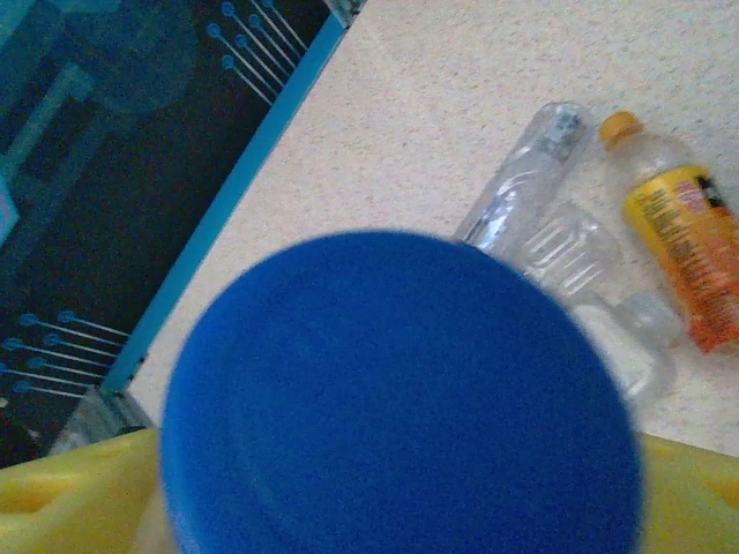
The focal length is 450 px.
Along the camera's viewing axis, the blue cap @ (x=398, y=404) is 60 mm out.
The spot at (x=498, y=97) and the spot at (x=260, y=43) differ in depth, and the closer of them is the spot at (x=498, y=97).
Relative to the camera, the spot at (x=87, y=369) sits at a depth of 664 mm.
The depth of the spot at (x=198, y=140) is 664 mm.
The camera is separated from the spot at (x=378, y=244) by 71 mm.
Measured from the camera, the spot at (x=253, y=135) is 726 mm away.
